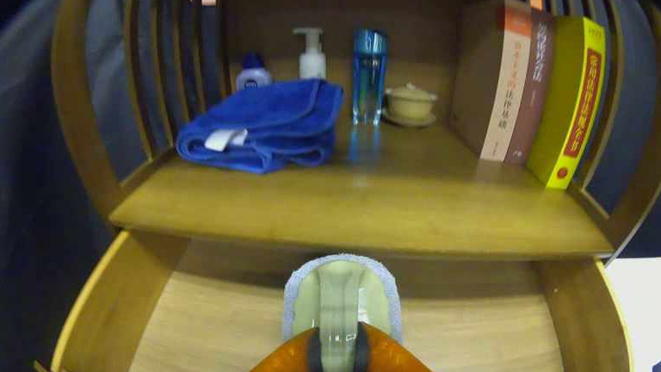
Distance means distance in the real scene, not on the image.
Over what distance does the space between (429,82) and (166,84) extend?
0.42 metres

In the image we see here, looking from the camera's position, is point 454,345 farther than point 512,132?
No

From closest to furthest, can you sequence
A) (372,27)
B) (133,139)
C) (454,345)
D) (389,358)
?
(389,358) < (454,345) < (133,139) < (372,27)

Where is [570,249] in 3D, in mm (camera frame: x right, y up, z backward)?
(229, -59, -189)

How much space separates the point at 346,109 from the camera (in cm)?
48.0

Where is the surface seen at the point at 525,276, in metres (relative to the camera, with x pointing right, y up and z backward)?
(0.264, -0.131, -0.294)

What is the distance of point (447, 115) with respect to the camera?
0.48 m

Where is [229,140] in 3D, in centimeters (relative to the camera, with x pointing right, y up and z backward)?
(-10.7, 5.7, -28.4)

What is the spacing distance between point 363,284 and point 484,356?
0.665ft

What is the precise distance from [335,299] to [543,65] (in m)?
0.39

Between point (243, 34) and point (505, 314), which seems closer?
point (505, 314)

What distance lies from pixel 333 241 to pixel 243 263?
16.9 cm

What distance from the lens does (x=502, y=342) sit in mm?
218

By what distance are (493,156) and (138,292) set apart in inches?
18.94

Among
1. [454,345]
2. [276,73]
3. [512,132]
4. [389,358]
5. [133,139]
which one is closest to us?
[389,358]

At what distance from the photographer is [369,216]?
23.6 centimetres

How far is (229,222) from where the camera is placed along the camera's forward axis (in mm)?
230

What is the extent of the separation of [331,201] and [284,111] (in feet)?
0.45

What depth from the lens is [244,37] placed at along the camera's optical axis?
1.419ft

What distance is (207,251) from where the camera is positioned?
340mm

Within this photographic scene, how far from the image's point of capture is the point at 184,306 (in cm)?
26.5

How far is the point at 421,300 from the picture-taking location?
27.7 cm

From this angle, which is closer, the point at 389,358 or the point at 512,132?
the point at 389,358
